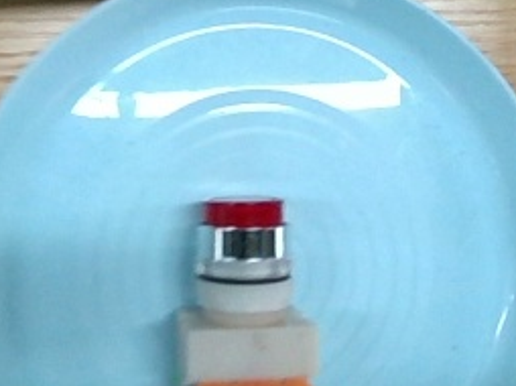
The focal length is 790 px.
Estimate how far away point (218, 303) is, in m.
0.233
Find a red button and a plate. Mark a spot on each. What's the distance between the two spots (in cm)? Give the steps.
Red button: pixel (250, 214), depth ~ 23.6 cm
Plate: pixel (295, 82), depth ~ 24.8 cm
Gap across the image ~ 4.3 cm
Depth gap = 24.8 - 23.6 = 1.2 cm
Straight-line distance = sqrt(gap across the image**2 + depth gap**2) = sqrt(4.3**2 + 1.2**2) = 4.5 cm
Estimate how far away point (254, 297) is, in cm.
23.1
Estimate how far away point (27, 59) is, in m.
0.258
